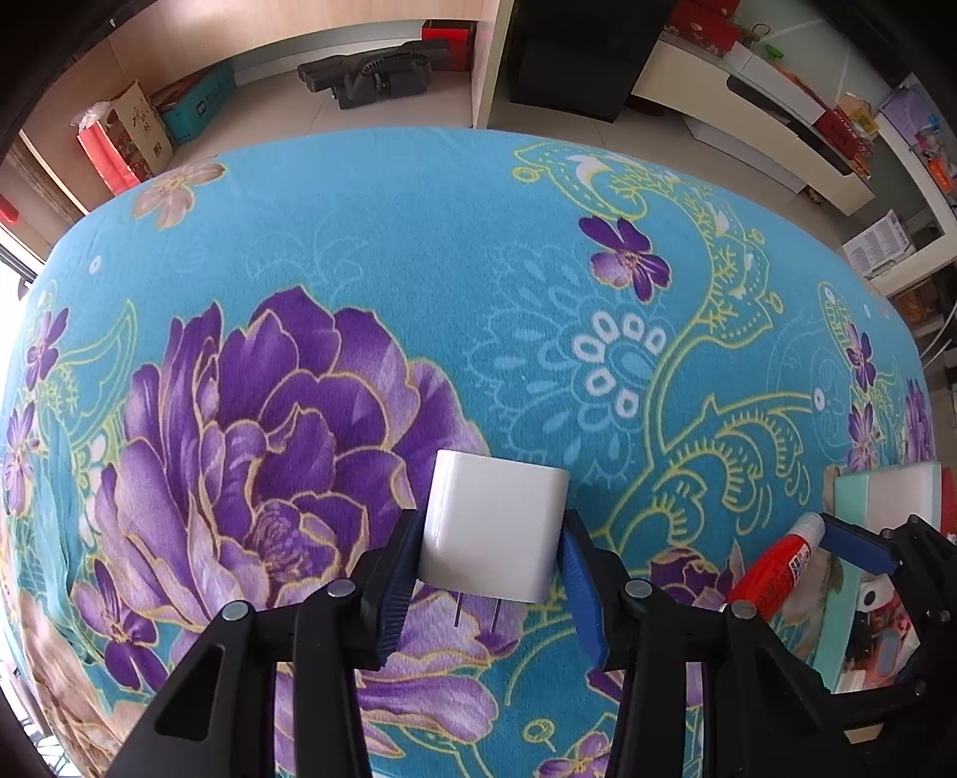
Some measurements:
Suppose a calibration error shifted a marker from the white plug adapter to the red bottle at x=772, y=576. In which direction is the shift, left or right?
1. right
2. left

1. right

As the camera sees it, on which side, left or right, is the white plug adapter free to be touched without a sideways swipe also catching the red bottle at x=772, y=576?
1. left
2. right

1. left

